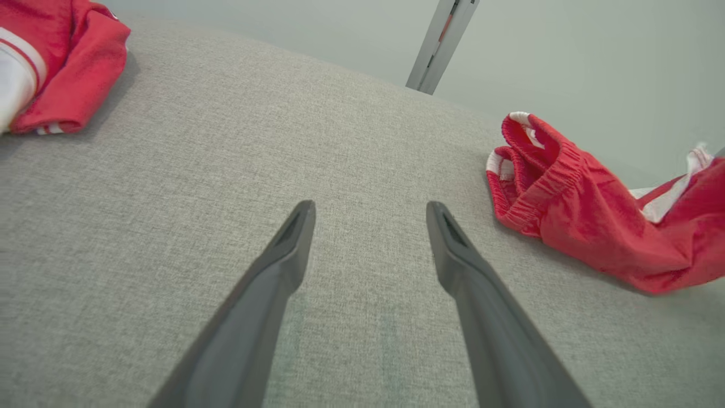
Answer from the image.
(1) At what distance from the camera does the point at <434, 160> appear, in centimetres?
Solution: That's 25.4 cm.
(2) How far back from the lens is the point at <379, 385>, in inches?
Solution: Estimated at 5.0 in.
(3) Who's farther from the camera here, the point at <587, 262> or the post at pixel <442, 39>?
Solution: The post at pixel <442, 39>, it's more distant.
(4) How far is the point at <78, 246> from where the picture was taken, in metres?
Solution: The camera is 0.125 m from the point at <78, 246>.
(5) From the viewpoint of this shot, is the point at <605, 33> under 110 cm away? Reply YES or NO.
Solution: YES
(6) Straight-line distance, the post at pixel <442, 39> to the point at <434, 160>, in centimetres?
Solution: Roughly 48.9 cm.
